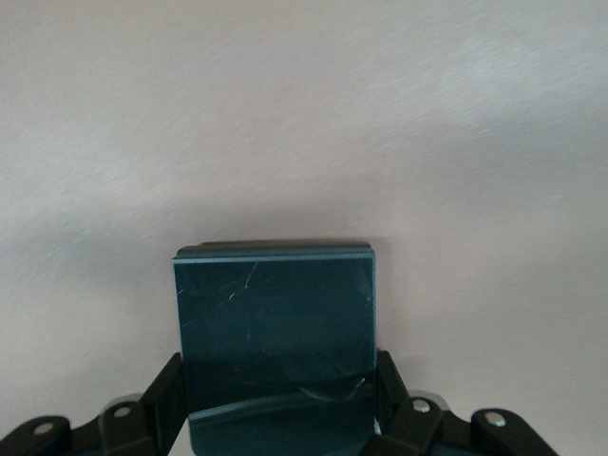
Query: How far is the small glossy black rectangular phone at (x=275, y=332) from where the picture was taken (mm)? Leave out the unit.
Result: 126
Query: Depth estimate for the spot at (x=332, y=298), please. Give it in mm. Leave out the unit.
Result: 124
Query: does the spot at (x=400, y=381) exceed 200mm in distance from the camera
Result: No
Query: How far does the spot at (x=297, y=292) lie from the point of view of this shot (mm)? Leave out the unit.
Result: 124
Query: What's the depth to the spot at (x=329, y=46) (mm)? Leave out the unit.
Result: 130
